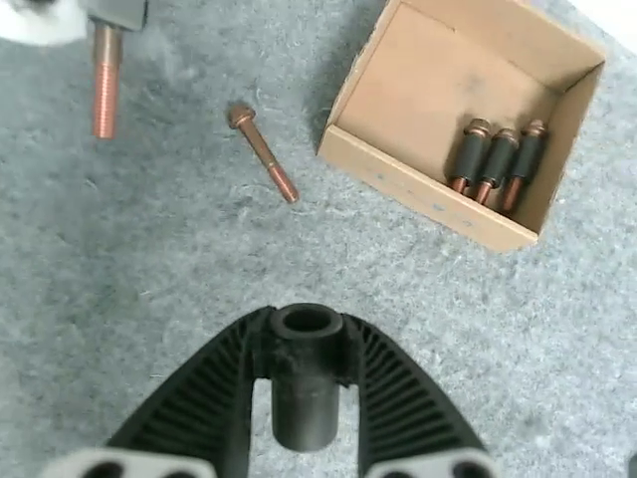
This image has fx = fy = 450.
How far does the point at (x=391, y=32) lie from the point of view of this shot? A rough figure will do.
347 millimetres
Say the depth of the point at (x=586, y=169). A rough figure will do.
357 millimetres
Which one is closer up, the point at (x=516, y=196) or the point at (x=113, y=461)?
The point at (x=113, y=461)
